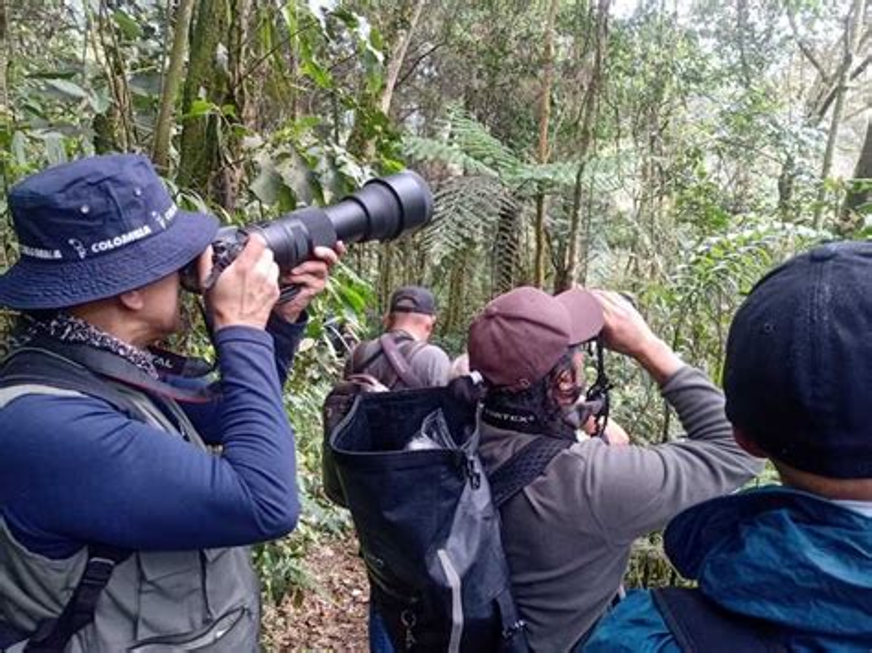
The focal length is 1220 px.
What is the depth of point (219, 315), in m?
2.02
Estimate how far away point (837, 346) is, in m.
1.47
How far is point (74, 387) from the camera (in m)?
1.89
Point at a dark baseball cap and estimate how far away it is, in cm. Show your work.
Pixel: (530, 333)
Edge pixels: (470, 363), (598, 302)
Span in the image = √((598 − 470)² + (363 − 302)²) = 142 px
Physical span ≈ 25.1 cm
Distance from the camera = focal length × physical span / span in the image = 1220 × 25.1 / 142 = 215.6 cm
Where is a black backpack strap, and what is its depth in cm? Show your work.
Pixel: (525, 468)
Edge pixels: (492, 495), (558, 438)
Span in the image = √((558 − 492)² + (495 − 438)²) = 87 px
Physical span ≈ 15.2 cm
Distance from the camera = focal length × physical span / span in the image = 1220 × 15.2 / 87 = 213.1 cm
